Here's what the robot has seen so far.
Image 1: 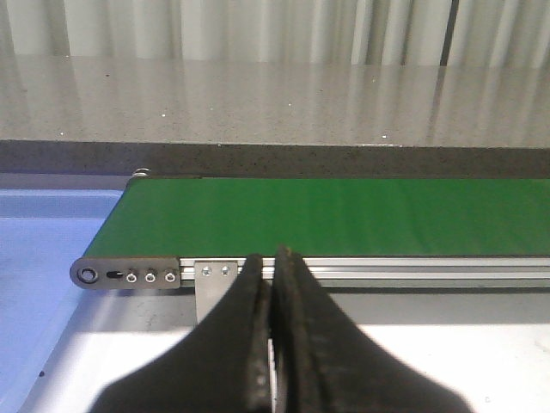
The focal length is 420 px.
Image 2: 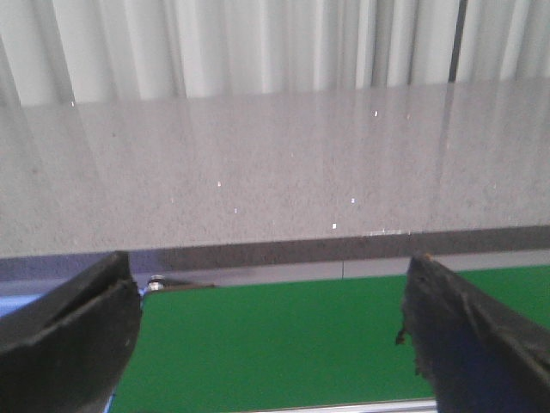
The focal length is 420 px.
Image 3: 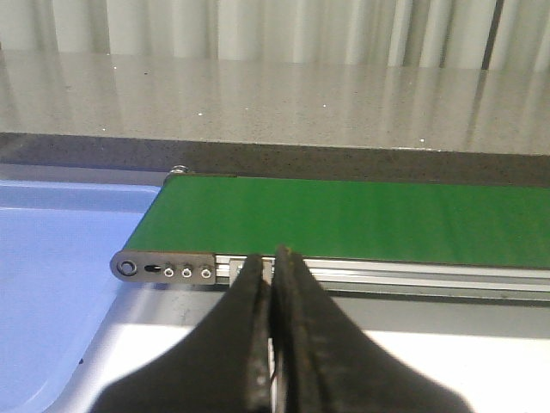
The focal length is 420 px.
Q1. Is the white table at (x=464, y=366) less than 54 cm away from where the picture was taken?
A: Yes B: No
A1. A

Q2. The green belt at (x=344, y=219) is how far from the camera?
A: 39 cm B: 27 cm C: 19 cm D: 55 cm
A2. A

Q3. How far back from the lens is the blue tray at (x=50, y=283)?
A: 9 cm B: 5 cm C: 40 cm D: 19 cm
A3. C

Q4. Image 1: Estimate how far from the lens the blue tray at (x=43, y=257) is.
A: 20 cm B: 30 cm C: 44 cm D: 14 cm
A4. C

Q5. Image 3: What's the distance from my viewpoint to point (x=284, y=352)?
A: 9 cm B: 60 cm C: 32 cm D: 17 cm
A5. A

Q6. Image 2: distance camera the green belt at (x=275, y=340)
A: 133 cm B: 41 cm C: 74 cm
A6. B

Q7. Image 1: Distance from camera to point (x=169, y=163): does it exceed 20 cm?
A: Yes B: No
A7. A

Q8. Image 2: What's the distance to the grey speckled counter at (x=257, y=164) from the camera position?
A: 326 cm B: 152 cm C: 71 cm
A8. C

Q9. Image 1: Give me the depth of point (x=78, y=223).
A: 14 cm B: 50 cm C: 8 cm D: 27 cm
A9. B

